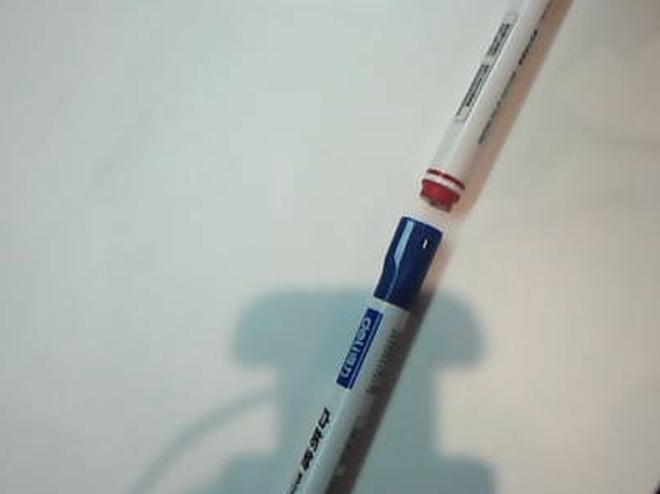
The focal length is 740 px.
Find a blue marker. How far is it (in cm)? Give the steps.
Location: (361, 378)
Edge pixels: (320, 409), (360, 426)
Apparent size = √((360 − 320)² + (426 − 409)²) = 43 px
Physical size ≈ 1.5 cm
Distance = focal length × physical size ÷ apparent size = 740 × 1.5 ÷ 43 = 25.8 cm
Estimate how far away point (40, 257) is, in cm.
28.4
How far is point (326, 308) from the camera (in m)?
0.268
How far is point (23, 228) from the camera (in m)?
0.287
